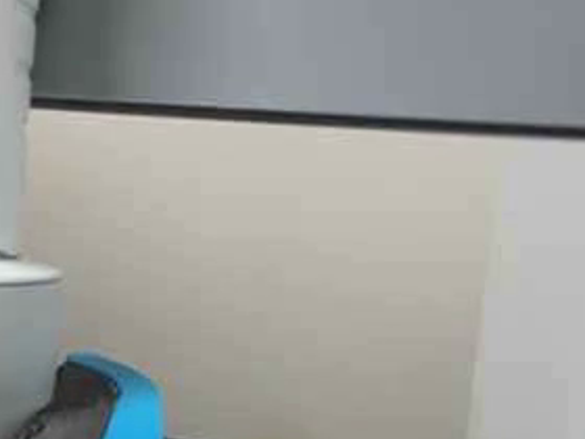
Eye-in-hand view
(1) What is the depth value of the spot at 389,105 (cm)?
Solution: 15.5 centimeters
(2) Please tell me the depth of the spot at 136,258 as seen from the camera. Measure in cm.
Solution: 98.5 centimeters
(3) Estimate depth: the spot at 308,339. Measure in cm.
Solution: 94.1 centimeters
(4) i need the depth for the spot at 218,272
Measure in cm.
Solution: 95.9 centimeters
(5) what's the real distance the spot at 164,65 to the spot at 128,3
Measure in cm.
Solution: 1.3 centimeters
(6) how about the spot at 164,65, is it farther than 10 centimeters from the camera
(Y/N)
Solution: Y
